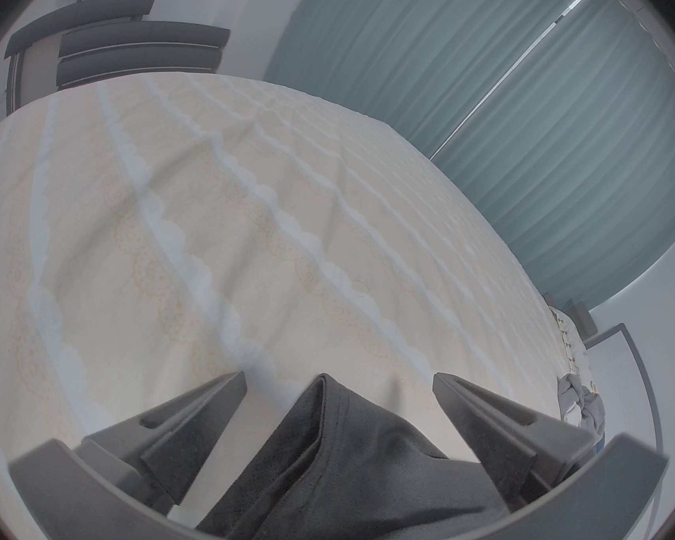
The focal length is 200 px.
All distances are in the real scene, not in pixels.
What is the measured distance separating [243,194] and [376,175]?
0.23m

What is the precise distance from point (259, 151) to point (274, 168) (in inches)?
1.20

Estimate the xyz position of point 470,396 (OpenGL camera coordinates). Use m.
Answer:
(0.051, -0.047, -0.061)

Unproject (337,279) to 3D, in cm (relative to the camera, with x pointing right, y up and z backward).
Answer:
(0.0, -0.6, -14.2)

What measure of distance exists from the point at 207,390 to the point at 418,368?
0.432ft

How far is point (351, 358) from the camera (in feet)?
0.37

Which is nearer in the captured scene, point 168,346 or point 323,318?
point 168,346

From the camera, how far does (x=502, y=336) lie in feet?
0.79

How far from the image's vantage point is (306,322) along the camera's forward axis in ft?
0.37

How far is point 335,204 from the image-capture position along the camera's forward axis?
19.3 cm

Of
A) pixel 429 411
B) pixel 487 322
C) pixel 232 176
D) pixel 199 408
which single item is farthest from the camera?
pixel 487 322

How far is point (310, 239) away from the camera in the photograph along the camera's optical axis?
0.491 feet

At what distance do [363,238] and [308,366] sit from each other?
12.3cm

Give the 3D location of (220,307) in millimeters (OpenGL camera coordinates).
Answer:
(-58, -18, -92)

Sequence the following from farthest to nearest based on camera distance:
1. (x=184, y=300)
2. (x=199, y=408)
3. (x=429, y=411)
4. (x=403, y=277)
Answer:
(x=403, y=277), (x=429, y=411), (x=184, y=300), (x=199, y=408)

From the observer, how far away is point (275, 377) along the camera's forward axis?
0.09 m

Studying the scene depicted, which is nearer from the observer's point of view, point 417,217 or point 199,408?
point 199,408

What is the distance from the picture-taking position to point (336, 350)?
0.11 meters

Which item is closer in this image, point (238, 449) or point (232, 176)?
point (238, 449)

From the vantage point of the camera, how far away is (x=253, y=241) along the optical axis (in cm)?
12.3

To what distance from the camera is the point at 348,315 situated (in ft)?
0.42

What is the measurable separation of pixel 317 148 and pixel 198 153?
0.16 meters

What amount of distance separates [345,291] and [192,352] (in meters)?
0.10
